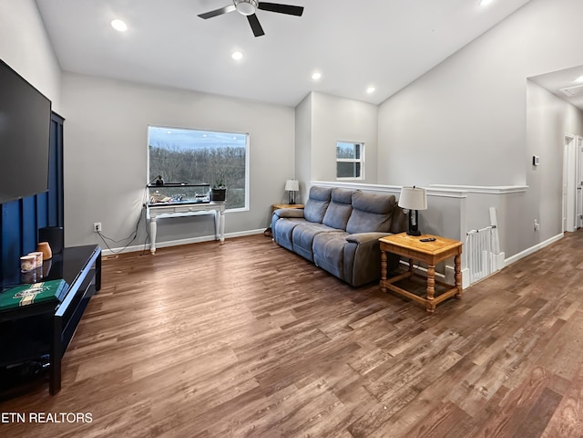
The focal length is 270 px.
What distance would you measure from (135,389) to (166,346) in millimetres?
417

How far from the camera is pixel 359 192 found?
3.91m

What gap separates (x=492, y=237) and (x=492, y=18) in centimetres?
327

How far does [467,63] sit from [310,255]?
4.27 m

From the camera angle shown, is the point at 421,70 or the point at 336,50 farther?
the point at 421,70

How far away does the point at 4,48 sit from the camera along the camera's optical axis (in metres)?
2.20

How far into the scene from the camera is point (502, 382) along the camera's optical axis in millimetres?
1651

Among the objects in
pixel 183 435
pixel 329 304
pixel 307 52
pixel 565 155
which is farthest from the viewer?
pixel 565 155

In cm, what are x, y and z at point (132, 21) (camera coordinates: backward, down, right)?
(-325, -237, -191)

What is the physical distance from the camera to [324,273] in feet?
11.5

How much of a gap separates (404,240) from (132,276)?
130 inches

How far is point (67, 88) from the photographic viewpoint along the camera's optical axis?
154 inches

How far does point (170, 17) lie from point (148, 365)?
3.75m

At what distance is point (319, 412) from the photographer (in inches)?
57.4

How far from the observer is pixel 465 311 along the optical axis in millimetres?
2520

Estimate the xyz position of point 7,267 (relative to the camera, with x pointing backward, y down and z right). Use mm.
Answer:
(-2209, 398, -2316)

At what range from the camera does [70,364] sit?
5.97 feet

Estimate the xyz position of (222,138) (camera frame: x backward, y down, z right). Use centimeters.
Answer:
(-535, -159, -136)

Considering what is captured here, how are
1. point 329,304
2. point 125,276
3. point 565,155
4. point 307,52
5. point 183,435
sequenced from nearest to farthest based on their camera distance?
point 183,435 → point 329,304 → point 125,276 → point 307,52 → point 565,155

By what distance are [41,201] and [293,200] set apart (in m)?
4.07

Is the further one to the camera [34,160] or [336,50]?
[336,50]

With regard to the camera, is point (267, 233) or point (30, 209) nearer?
point (30, 209)

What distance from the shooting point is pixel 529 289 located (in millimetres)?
2965
